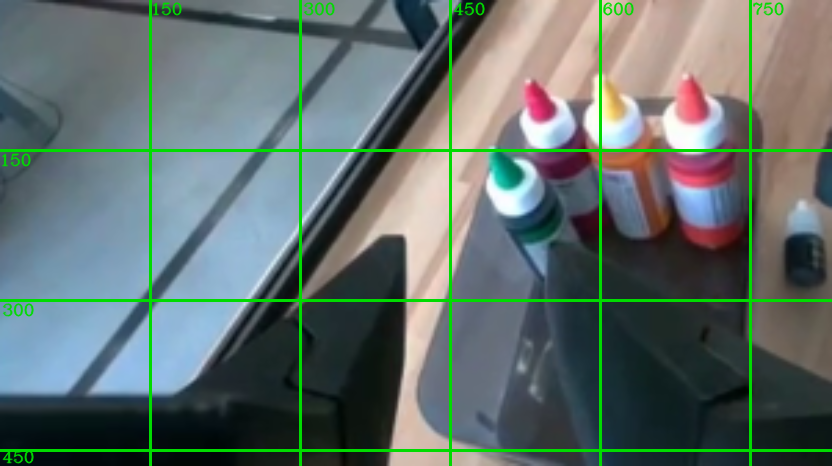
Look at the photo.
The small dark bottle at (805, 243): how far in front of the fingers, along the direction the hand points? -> 20.7 centimetres
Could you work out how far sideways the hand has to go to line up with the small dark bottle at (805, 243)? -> right: 18.7 centimetres
